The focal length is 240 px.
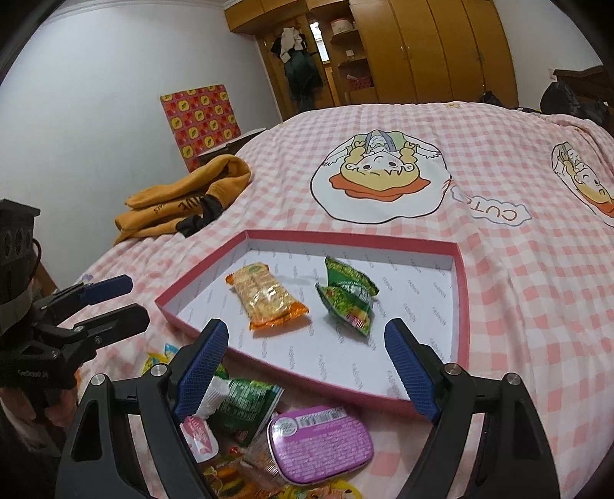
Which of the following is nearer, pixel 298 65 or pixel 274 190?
pixel 274 190

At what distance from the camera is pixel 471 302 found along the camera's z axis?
17.8 centimetres

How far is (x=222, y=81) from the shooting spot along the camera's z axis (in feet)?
6.430

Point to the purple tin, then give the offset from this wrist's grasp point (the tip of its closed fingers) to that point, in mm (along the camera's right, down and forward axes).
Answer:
[320,445], offset (6, 66, -31)

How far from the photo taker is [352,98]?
7.503ft

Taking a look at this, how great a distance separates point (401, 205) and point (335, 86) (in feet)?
9.652

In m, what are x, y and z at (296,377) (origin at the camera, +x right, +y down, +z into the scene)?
(-0.007, 0.072, 0.130)

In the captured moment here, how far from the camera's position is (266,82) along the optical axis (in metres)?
2.641

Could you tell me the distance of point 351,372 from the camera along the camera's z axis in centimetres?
15.7

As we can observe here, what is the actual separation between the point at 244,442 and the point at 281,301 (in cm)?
12.6

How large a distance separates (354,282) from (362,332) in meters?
0.042

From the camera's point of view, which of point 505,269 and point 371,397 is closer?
point 371,397

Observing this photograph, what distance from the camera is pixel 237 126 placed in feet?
7.527

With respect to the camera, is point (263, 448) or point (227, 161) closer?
point (263, 448)

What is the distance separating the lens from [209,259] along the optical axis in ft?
0.940

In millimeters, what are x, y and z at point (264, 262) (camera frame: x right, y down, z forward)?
(-57, 6, 309)

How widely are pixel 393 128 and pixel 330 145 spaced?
17.2 centimetres

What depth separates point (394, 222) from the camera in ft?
0.988
